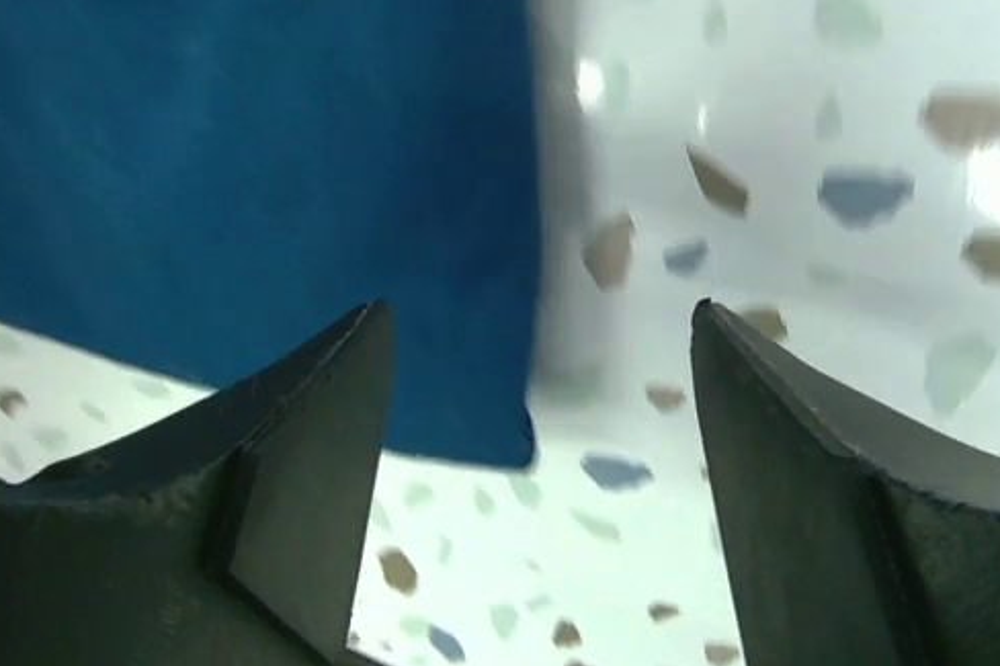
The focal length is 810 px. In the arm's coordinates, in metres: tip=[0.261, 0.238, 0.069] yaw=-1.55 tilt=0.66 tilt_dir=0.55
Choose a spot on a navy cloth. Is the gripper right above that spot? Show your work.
Navy cloth: pixel (205, 42)
Spot straight below the gripper: (621, 234)
Offset right in the picture ≈ -0.095 m
Offset up in the picture ≈ 0.045 m
Picture right, in the arm's axes = (cos(yaw), sin(yaw)) = (cos(-1.55), sin(-1.55)) = (0.021, -1.000)
Picture up, in the arm's axes = (-sin(yaw), cos(yaw)) = (1.000, 0.021)
Move = offset right * picture right + offset up * picture up = -0.095 * (0.021, -1.000) + 0.045 * (1.000, 0.021) = (0.043, 0.096) m
New position = tip + move = (0.261, 0.238) + (0.043, 0.096) = (0.304, 0.334) m
Length of the move = sqrt(0.043^2 + 0.096^2) = 0.105 m
Lined up (within 0.02 m)? 0.105 >= 0.02, so no
